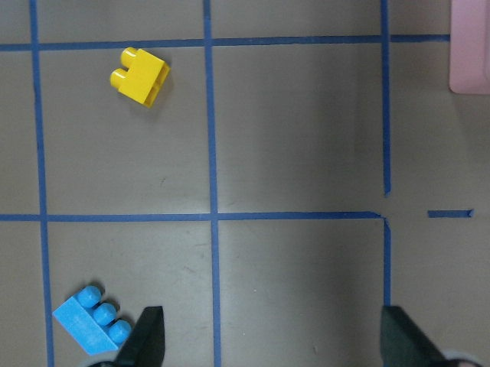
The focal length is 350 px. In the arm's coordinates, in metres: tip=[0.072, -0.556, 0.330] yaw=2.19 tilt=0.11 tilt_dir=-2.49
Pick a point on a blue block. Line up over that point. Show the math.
Blue block: pixel (87, 320)
Where the gripper would land: (259, 224)
Gap right in the image ≈ -0.234 m
Gap up in the image ≈ -0.120 m
Image right, in the arm's axes = (cos(yaw), sin(yaw)) = (cos(2.19), sin(2.19)) = (-0.580, 0.814)
Image up, in the arm's axes = (-sin(yaw), cos(yaw)) = (-0.814, -0.580)
Move = gap right · image right + gap up · image up = -0.234 · (-0.580, 0.814) + (-0.120) · (-0.814, -0.580) = (0.233, -0.121) m
Target = tip + move = (0.072, -0.556) + (0.233, -0.121) = (0.305, -0.677) m
Distance to move = √(0.233² + (-0.121)²) = 0.263 m
Lined up before the move (within 0.02 m)? 0.263 ≥ 0.02, so no
